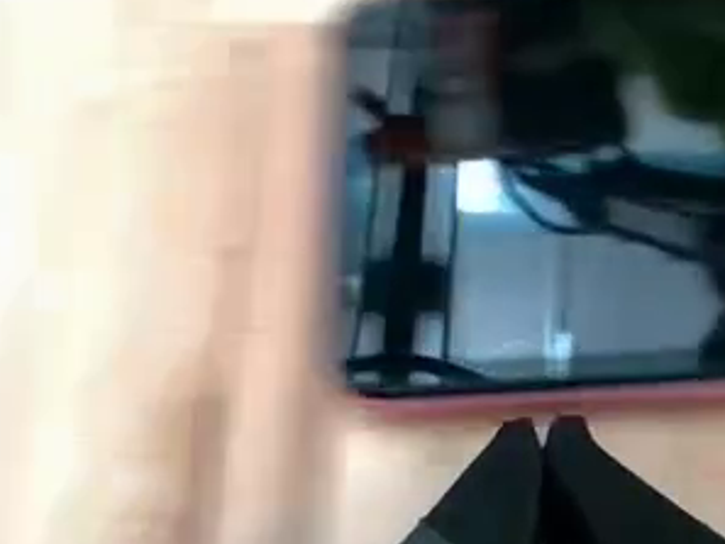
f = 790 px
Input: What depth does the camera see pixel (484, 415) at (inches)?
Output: 4.4 in.
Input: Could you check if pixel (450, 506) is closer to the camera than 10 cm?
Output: Yes.
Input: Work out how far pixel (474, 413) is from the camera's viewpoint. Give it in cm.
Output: 11.3 cm.
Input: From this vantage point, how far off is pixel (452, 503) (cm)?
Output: 7.8 cm.
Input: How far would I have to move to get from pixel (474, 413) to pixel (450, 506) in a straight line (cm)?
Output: 3.6 cm.
